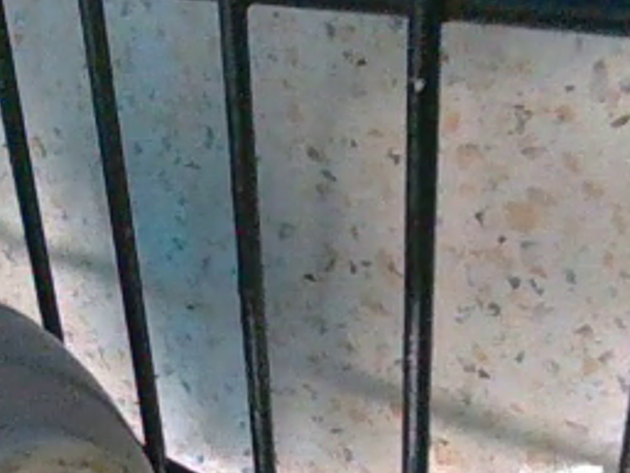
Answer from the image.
| pixel (550, 113) depth from viewpoint (m) | 0.117 |
| lens-to-pixel (503, 346) distance (m) | 0.132 |
| more distant of pixel (207, 192) / pixel (567, 131) | pixel (207, 192) |
